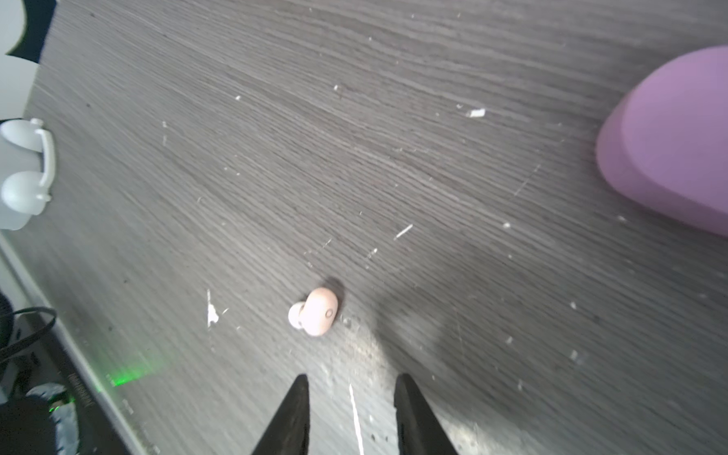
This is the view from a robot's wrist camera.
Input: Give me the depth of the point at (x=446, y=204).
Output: About 4.9 inches
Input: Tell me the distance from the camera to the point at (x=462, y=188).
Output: About 4.8 inches
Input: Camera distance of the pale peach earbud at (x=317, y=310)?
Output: About 5.0 inches
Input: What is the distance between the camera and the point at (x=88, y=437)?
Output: About 7.2 inches
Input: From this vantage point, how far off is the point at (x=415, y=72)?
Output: About 5.2 inches
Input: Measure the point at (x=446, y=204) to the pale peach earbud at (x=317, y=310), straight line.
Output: About 2.9 inches
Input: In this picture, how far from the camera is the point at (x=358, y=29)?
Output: About 5.7 inches
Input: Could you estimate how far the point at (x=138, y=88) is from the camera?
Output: About 8.2 inches
